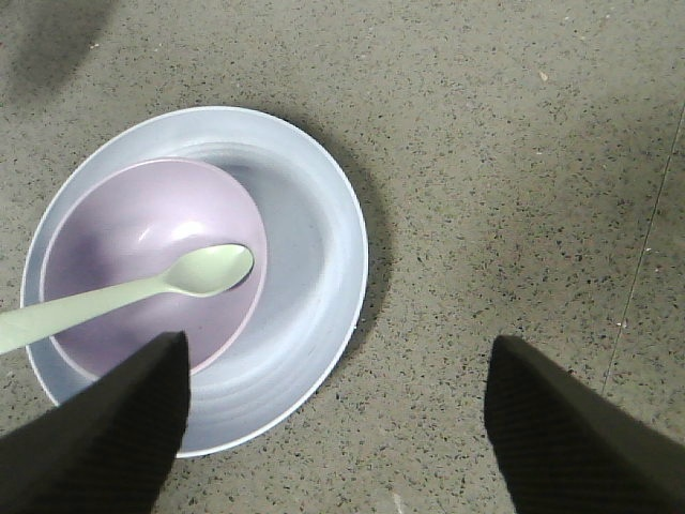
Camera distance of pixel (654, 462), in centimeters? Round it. Maybe 7 centimeters.
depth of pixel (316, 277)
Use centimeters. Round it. The camera is 34 centimeters from pixel (316, 277).
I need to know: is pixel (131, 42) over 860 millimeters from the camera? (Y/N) N
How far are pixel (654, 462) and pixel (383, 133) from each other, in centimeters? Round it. I'd say 32 centimeters.
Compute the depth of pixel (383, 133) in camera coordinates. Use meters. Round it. It's roughly 0.38 meters from the lens.
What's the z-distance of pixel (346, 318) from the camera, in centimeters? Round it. It's 31 centimeters away.
